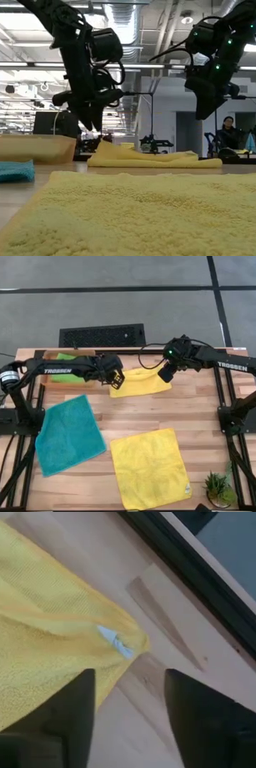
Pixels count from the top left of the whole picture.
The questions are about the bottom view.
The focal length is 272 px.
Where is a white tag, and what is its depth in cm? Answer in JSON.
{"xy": [112, 639], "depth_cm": 22.2}
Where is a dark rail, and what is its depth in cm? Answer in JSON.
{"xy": [187, 555], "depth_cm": 24.5}
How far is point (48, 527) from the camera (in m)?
0.25
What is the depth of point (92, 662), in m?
0.22
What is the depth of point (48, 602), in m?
0.23
